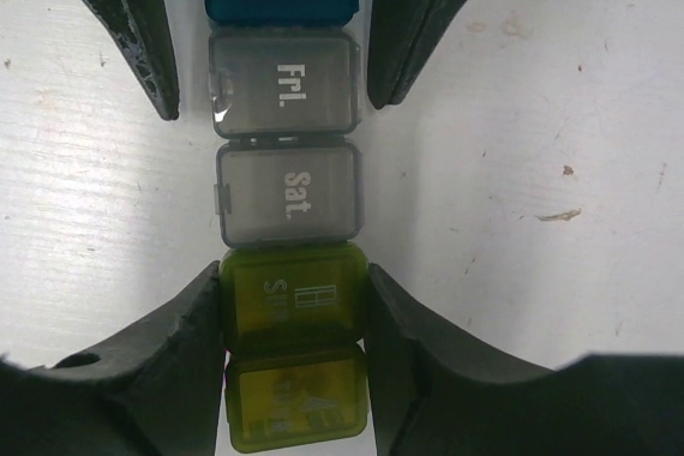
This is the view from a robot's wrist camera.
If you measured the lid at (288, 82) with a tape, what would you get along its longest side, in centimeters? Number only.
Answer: 3.9
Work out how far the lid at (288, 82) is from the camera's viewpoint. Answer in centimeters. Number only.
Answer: 12.2
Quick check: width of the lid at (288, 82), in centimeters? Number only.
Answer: 2.7
